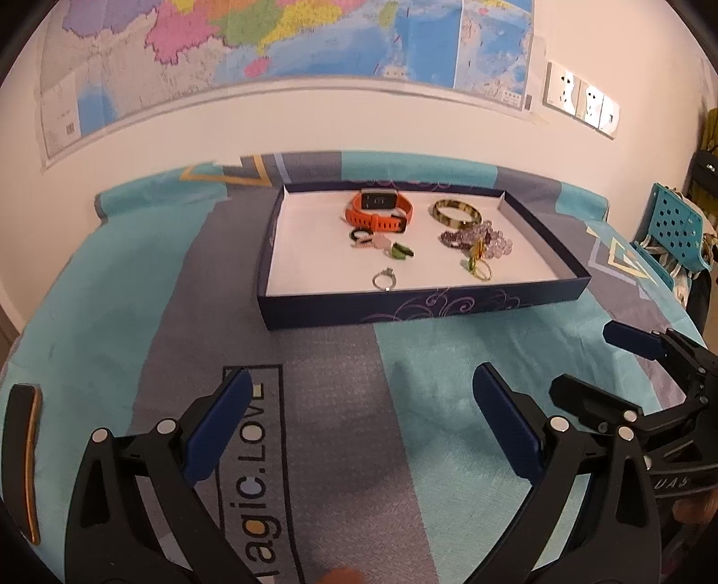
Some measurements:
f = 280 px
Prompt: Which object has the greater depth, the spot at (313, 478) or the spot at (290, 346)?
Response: the spot at (290, 346)

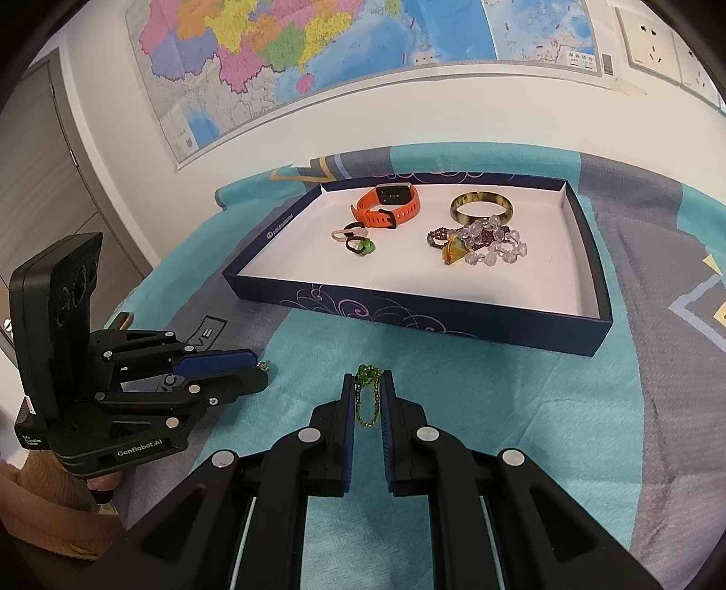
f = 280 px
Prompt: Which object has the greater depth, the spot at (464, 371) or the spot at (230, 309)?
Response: the spot at (230, 309)

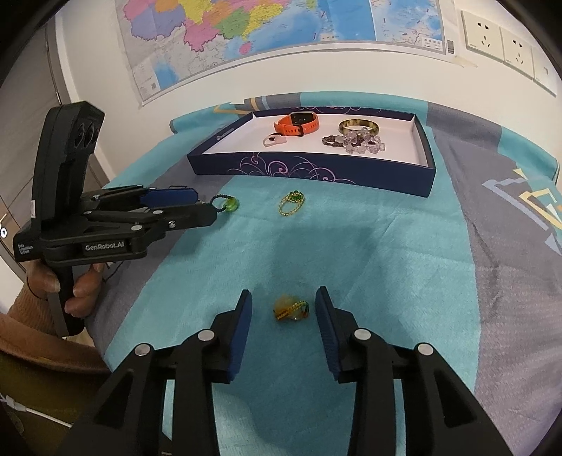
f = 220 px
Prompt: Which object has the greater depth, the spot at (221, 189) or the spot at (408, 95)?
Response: the spot at (408, 95)

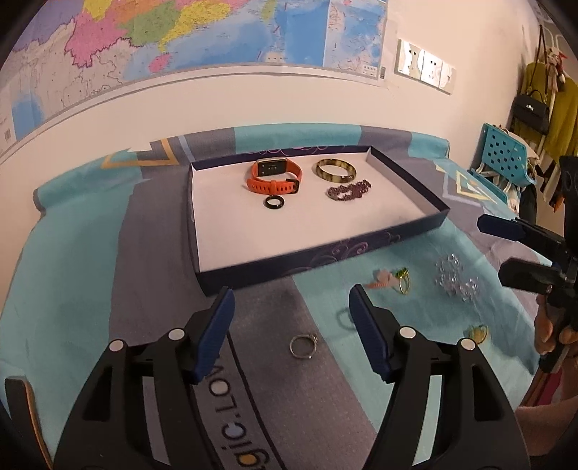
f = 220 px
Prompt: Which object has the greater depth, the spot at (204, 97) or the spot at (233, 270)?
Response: the spot at (204, 97)

